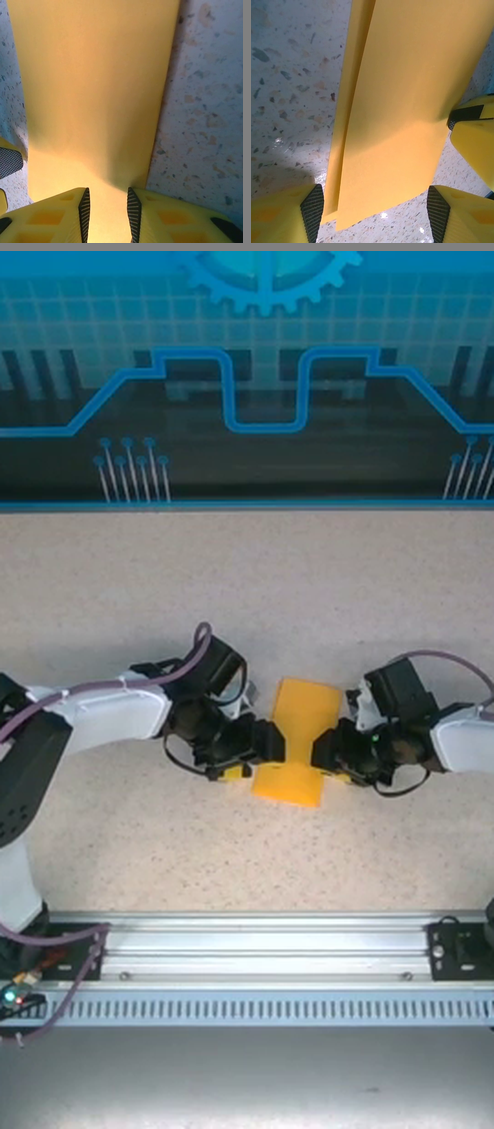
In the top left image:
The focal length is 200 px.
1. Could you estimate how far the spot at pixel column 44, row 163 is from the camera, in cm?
approx. 13.9 cm
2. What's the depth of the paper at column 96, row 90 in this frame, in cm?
approx. 8.7 cm
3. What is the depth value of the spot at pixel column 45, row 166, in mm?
approx. 139 mm
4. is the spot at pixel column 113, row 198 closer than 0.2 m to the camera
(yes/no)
yes
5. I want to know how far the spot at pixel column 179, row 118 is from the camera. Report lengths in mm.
approx. 68 mm
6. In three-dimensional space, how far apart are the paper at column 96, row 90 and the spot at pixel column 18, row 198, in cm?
approx. 18.2 cm
